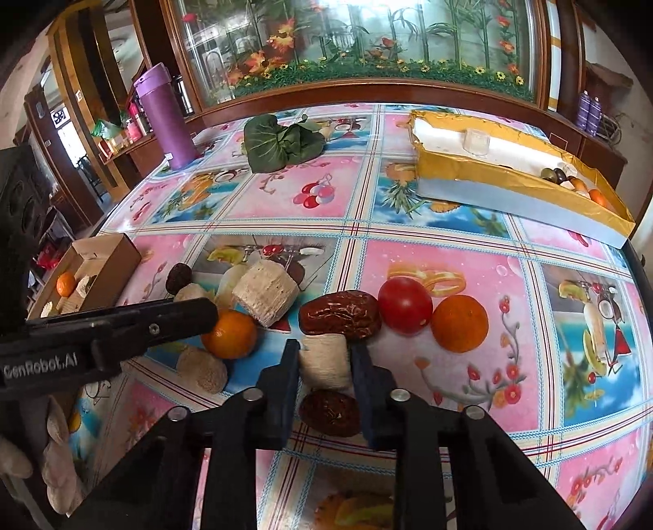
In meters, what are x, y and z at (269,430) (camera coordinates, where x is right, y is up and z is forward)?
(-0.016, -0.045, 0.065)

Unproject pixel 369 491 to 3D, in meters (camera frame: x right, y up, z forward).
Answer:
(0.023, -0.101, 0.087)

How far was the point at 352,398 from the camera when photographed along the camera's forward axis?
0.353 feet

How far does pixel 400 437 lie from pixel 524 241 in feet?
0.642

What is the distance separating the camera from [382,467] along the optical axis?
3.70 inches

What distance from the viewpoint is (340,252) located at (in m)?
0.180

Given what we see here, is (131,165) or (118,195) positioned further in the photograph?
(118,195)

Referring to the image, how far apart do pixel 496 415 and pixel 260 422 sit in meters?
0.119

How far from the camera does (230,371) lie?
138 millimetres

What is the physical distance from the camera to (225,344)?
125mm

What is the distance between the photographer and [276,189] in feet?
0.831

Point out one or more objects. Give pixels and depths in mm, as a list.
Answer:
- beige chunk (326,361): 108 mm
- gold-rimmed tray (511,179): 149 mm
- purple bottle (165,117): 308 mm
- large date (340,313): 126 mm
- dark date (330,411): 104 mm

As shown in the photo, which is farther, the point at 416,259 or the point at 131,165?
the point at 131,165

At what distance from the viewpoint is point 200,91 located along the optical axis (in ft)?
3.239

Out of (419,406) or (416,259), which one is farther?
(416,259)

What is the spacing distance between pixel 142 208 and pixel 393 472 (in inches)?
17.71

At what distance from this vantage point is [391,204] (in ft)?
0.680

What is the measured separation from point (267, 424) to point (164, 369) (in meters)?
0.123
